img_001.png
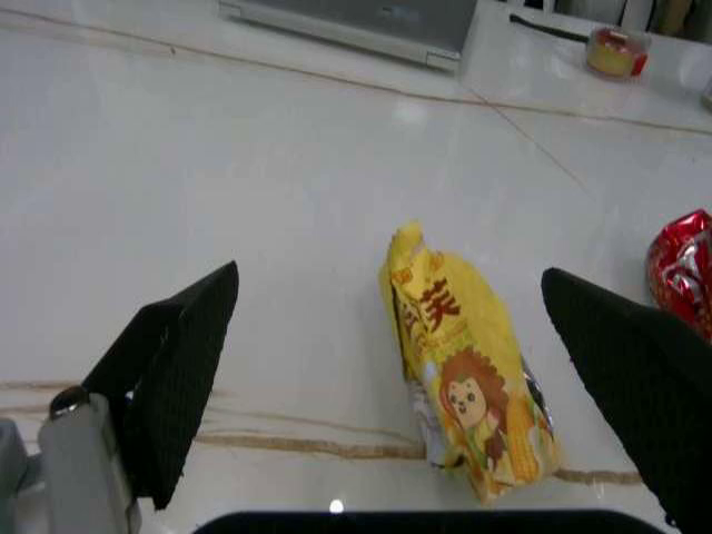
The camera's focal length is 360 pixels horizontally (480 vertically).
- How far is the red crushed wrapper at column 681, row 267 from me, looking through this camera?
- 8.1 in
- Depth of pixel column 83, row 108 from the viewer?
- 12.9 in
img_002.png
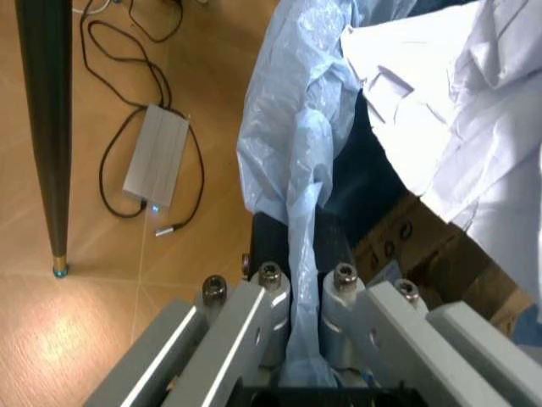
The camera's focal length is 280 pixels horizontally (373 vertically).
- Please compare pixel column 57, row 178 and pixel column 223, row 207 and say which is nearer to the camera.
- Pixel column 57, row 178
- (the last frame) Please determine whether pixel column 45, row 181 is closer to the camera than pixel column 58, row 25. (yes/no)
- No
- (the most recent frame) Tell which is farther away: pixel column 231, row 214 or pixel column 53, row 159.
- Pixel column 231, row 214
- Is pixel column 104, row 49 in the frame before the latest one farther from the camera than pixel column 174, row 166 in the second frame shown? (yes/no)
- No
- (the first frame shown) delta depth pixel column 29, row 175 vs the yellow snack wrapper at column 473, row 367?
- 4.5 in
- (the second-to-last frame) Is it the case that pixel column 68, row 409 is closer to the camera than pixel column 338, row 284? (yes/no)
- Yes
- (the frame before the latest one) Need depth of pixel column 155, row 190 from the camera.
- 10.5 in
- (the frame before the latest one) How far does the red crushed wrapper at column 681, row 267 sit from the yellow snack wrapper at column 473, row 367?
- 5.9 in
